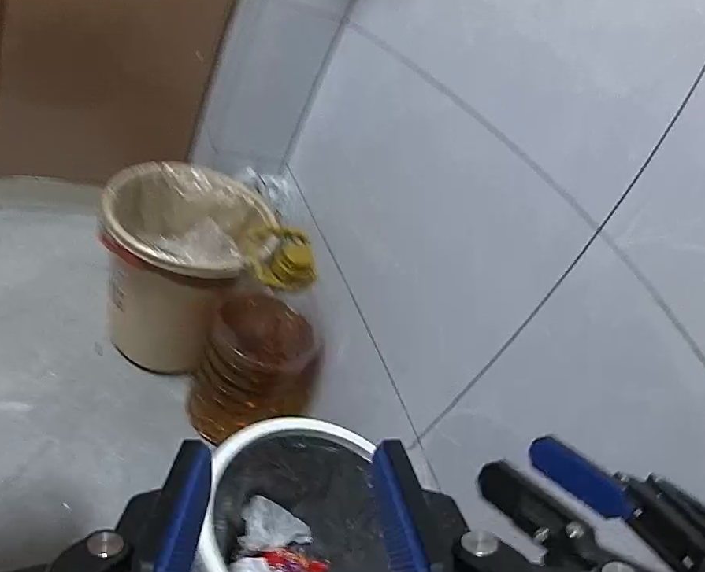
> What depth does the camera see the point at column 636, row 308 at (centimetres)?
31.4 centimetres.
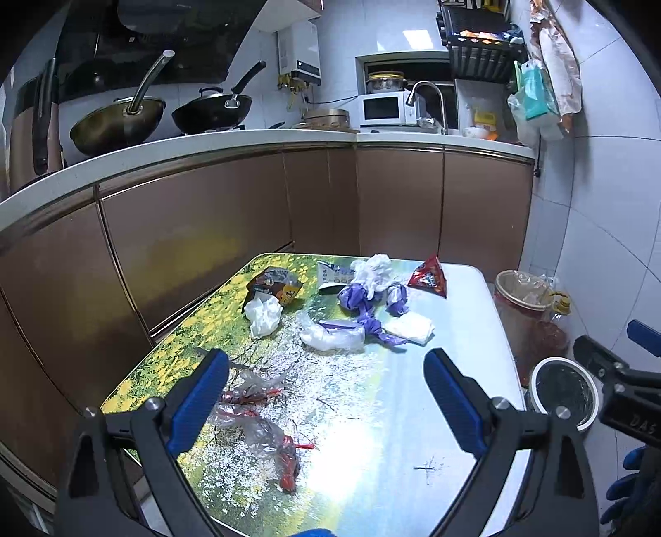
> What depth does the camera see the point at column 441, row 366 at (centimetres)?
9.2 centimetres.
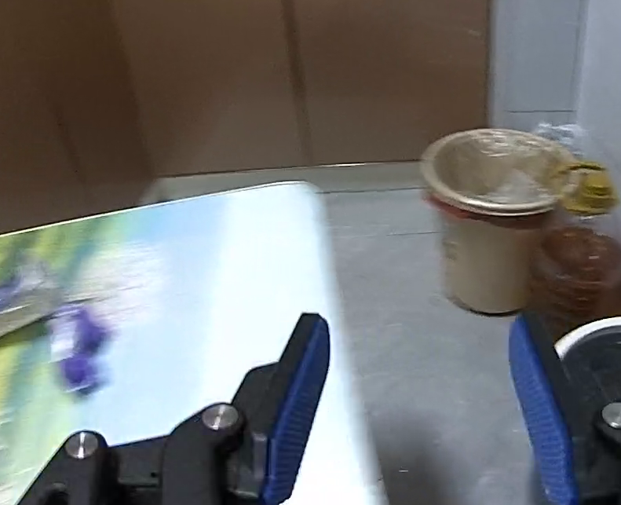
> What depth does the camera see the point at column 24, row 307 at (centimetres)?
34.9 centimetres.
